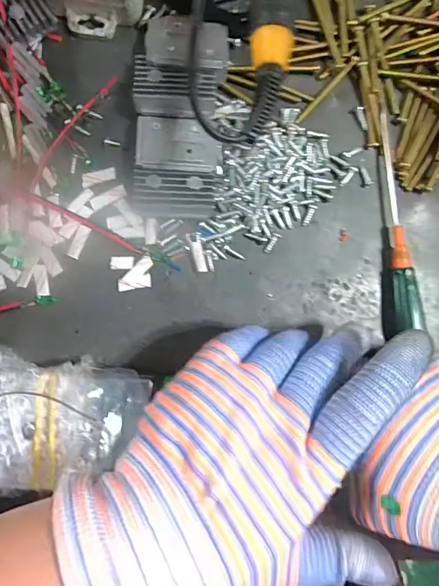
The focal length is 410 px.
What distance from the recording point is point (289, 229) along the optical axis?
0.253 m

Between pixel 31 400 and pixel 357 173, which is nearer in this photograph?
pixel 31 400

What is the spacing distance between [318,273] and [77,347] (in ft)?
0.498

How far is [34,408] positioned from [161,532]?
0.100m

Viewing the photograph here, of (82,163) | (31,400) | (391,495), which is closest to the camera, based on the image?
(391,495)

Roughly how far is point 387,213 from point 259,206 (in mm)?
83

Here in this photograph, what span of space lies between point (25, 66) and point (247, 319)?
0.192 m

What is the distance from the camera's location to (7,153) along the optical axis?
23.4cm

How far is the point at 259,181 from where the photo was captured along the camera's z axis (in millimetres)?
244

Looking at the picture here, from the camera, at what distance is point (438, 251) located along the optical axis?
10.41 inches

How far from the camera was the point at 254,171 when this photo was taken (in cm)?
24.3

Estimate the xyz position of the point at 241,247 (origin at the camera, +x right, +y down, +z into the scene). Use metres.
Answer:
(0.013, -0.028, 0.250)

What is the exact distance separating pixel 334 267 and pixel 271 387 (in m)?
0.107

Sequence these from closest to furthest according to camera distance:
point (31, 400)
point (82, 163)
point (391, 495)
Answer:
point (391, 495)
point (31, 400)
point (82, 163)

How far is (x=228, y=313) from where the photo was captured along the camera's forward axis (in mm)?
250

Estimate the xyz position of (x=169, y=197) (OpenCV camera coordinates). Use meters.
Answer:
(-0.029, -0.054, 0.234)

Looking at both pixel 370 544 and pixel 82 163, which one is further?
pixel 82 163

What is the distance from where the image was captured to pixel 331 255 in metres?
0.258

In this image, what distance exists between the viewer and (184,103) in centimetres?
23.2

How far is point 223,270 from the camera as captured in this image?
0.248 metres

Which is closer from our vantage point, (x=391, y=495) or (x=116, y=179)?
(x=391, y=495)

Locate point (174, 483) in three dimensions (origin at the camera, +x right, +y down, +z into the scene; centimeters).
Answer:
(-1.8, 7.6, 16.3)
